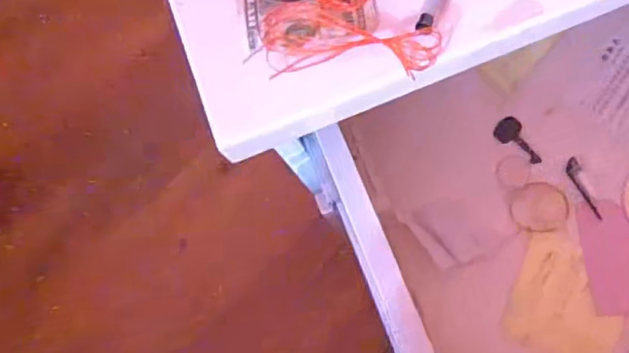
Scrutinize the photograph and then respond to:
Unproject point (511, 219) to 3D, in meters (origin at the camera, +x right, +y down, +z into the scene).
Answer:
(0.142, 0.032, 0.388)

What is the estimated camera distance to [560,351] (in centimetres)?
36.0

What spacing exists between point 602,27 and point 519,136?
119mm

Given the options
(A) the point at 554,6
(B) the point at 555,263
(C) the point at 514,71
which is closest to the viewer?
(A) the point at 554,6

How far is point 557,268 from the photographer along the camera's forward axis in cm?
37.5

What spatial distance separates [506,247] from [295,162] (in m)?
0.159

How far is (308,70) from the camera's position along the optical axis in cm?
27.6

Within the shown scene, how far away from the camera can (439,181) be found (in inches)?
15.82

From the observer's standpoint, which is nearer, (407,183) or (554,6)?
(554,6)

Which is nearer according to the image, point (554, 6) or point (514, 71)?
point (554, 6)

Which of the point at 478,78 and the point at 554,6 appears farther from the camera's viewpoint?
the point at 478,78

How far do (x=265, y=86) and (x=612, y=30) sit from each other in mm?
302

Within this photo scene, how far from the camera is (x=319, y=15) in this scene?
27.8cm

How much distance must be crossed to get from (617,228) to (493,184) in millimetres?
94

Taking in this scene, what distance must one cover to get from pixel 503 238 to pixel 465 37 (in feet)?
0.576

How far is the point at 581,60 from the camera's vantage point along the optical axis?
0.403m

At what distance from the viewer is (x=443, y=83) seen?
416 mm

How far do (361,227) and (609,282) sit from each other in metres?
0.186

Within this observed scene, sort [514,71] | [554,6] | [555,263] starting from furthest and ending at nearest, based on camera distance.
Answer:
1. [514,71]
2. [555,263]
3. [554,6]

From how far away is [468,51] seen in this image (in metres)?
0.265

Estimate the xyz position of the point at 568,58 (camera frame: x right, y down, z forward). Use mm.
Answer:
(199, -92, 404)

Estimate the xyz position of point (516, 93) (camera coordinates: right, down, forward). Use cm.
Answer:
(15.7, -6.3, 41.0)

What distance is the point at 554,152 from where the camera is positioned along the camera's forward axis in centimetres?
39.4
